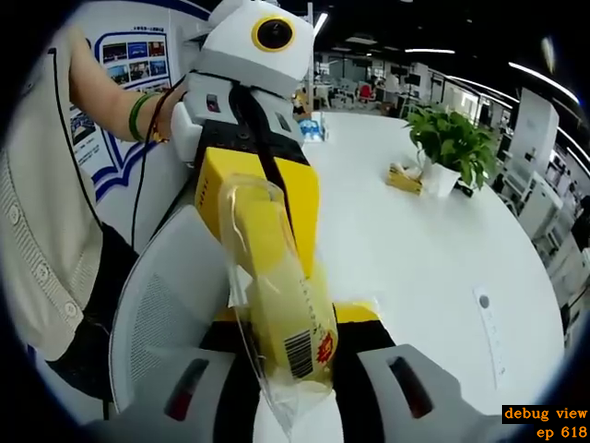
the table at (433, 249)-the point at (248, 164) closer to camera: The point at (248, 164).
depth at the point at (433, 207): 54.8 centimeters.
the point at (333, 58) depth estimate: 441.2 centimeters.
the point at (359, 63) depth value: 422.8 centimeters.
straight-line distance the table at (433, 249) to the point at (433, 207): 20.4 centimeters.
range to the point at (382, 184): 65.0 centimeters.
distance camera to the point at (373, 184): 64.8 centimeters.
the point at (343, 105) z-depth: 515.3 centimeters.
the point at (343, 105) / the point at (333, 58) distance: 164.9 centimeters.
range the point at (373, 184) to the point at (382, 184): 3.5 centimeters.
